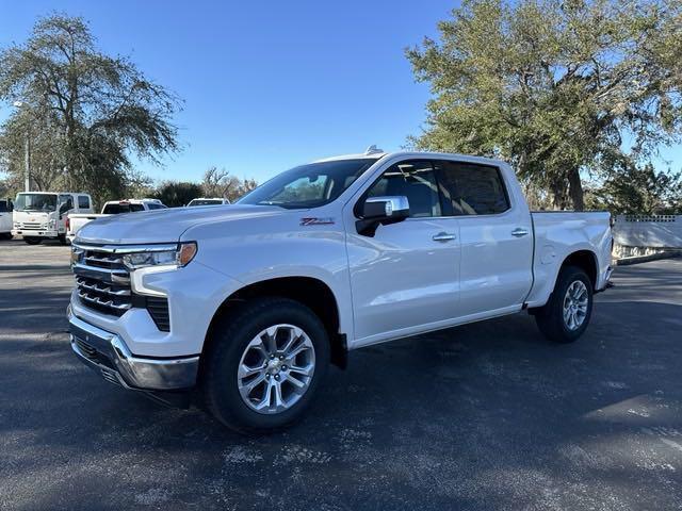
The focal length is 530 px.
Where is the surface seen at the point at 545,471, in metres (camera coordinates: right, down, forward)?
(1.18, 1.25, 3.08)

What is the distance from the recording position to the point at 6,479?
292 cm

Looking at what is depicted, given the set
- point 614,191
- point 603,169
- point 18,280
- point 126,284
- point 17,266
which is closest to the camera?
point 126,284

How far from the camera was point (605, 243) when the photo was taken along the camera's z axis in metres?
6.13

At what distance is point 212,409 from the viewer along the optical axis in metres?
3.23

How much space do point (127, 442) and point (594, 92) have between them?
2088cm

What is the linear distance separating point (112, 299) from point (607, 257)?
17.6 ft

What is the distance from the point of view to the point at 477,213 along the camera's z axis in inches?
189

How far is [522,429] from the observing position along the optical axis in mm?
3623

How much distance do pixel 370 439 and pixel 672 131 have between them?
21.1 meters

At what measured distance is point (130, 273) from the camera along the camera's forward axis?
3.15 m

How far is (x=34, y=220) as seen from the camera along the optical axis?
64.7 ft

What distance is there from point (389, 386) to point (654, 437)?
189cm

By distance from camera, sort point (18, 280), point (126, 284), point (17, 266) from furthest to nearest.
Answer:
point (17, 266)
point (18, 280)
point (126, 284)

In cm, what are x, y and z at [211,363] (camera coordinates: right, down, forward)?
(-77, 64, 317)

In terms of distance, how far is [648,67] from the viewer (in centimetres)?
1861

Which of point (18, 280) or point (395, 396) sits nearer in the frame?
point (395, 396)

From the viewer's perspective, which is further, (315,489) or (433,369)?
(433,369)

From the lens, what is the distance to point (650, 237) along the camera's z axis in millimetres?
21906

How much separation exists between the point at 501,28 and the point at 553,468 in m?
20.1

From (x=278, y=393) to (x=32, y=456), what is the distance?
1500 millimetres

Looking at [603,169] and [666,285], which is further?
[603,169]

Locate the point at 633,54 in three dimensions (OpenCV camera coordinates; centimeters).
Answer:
(1014, -696, 1847)
